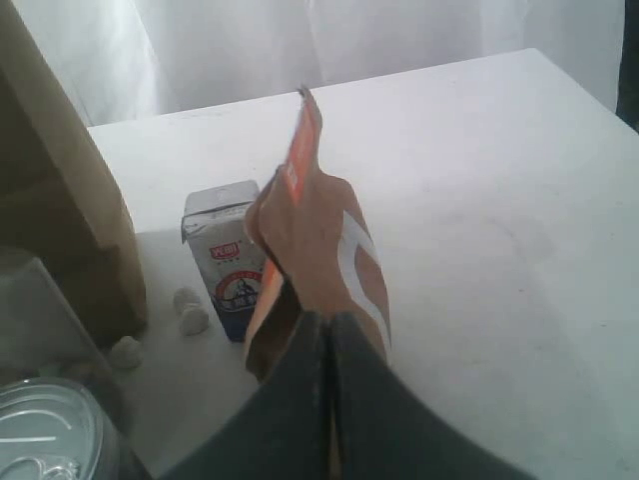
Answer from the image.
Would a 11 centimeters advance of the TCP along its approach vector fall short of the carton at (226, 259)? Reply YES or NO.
YES
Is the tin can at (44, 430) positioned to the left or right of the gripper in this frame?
left
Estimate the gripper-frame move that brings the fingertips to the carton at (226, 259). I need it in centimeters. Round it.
6 left, 6 down, 18 forward
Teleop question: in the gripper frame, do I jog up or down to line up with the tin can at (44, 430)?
down
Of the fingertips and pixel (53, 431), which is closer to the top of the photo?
the fingertips
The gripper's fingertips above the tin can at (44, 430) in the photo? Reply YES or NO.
YES
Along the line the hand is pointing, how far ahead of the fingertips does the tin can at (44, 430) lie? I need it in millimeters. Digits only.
38
